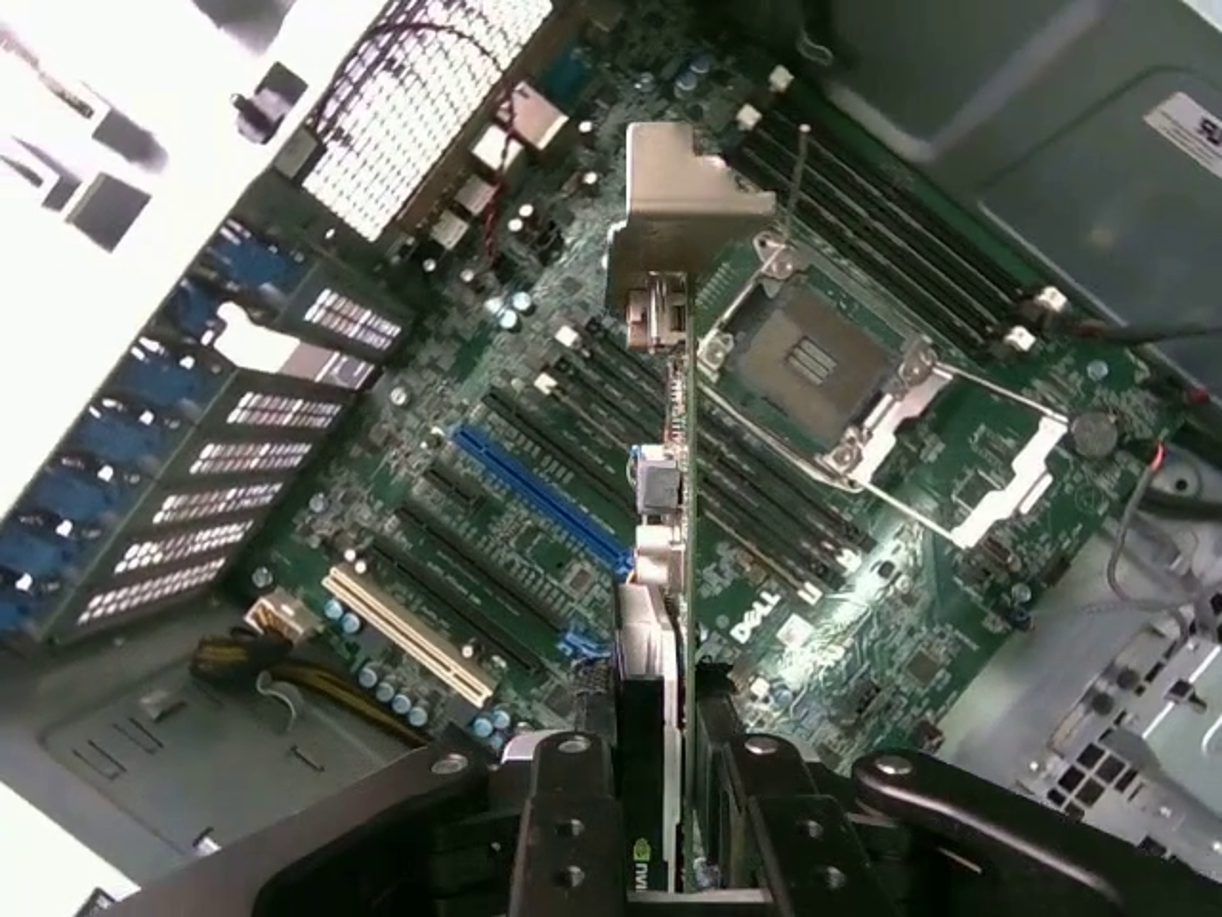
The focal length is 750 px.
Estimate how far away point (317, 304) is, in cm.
23.3
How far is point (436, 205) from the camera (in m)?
0.304
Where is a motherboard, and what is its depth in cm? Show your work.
Pixel: (455, 535)
Edges: (490, 746), (917, 179)
Apparent size = √((917 - 490)² + (746 - 179)²) = 710 px
Actual size ≈ 30.4 cm
Depth = focal length × actual size / apparent size = 750 × 30.4 / 710 = 32.1 cm
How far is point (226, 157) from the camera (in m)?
0.175
